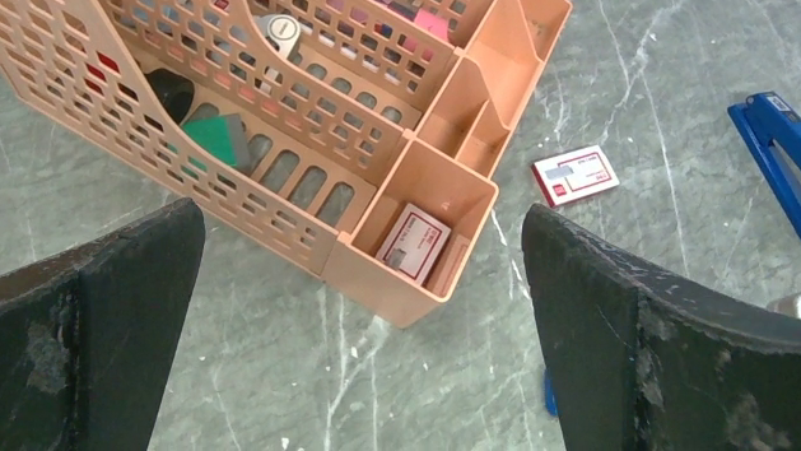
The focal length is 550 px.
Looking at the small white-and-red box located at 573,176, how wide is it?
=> 38 mm.
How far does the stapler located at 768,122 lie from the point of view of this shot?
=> 508 mm.
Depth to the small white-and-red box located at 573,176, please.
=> 452 mm.
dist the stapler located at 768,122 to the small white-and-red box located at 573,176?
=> 216 mm.
